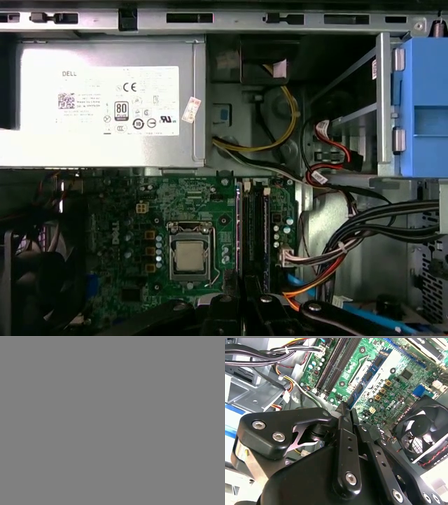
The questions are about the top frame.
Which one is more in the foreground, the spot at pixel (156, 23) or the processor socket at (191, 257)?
spot at pixel (156, 23)

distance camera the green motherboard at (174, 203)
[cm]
31.0

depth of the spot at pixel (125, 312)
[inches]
12.2

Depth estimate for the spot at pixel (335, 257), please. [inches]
10.1

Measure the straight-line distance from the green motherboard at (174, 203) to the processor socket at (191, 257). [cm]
6.1

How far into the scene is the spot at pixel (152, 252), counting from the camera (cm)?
30.2

